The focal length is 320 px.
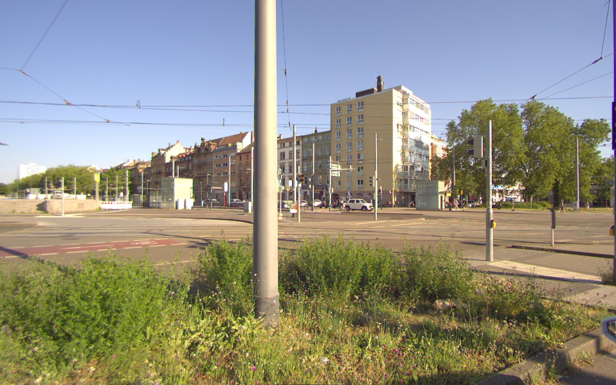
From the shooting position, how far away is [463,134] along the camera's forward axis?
6665 centimetres

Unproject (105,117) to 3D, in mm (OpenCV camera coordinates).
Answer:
(-10877, -3934, 16761)

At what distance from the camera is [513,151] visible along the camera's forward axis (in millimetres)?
55537

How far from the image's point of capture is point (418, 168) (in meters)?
70.4

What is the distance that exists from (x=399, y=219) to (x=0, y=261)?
19.7 meters

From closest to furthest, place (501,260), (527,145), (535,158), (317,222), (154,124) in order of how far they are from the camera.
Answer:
(501,260) < (317,222) < (154,124) < (527,145) < (535,158)

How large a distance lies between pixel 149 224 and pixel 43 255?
9.59m

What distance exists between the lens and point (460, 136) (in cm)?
6411

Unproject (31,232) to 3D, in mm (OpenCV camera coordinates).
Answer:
(-11897, 1527, 13477)

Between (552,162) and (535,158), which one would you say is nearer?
(552,162)

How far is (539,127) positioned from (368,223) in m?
54.1

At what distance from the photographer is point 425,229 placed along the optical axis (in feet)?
49.4

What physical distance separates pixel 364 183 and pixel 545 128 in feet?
108

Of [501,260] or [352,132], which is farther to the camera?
[352,132]

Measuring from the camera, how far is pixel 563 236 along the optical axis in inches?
488

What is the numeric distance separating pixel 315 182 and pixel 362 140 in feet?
50.9

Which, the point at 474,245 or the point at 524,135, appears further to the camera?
the point at 524,135

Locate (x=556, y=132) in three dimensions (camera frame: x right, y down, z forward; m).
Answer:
(46.08, -11.29, 59.05)

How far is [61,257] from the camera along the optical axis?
25.8ft

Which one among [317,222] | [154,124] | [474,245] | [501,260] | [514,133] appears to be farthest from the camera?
[514,133]

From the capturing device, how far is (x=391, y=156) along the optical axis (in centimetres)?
6339

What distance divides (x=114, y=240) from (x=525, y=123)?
2908 inches

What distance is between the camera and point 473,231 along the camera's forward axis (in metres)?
14.1
